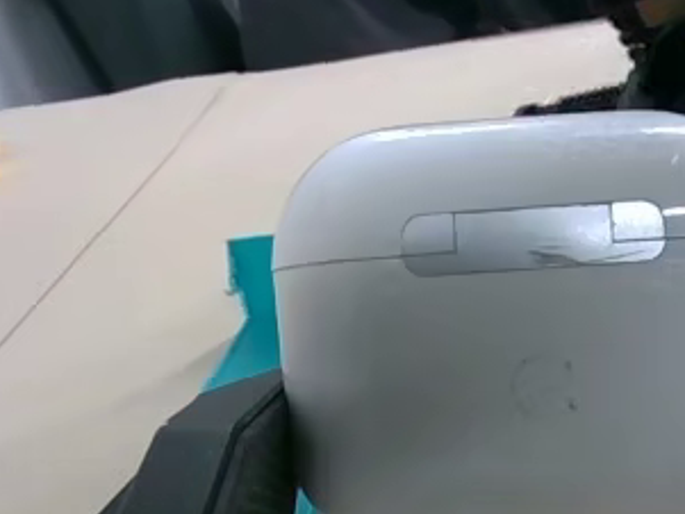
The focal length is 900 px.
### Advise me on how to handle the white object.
Grip it gently by its sides, since its glossy shell could slip or scratch, and avoid forcing the hinge.

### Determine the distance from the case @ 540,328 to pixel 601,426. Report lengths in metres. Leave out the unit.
0.011

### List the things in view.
A white case with a metal hinge, a dark gripper finger, a teal piece, a pale surface and dark items in the background.

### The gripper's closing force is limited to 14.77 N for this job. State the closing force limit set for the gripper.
14.77 N

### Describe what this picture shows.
A glossy white earbud-style case with a silver hinge is seen close up beside a dark gripper finger, above a pale surface with a teal piece on it.

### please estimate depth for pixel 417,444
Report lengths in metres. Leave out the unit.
0.086

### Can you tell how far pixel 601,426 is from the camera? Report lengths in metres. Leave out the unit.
0.083

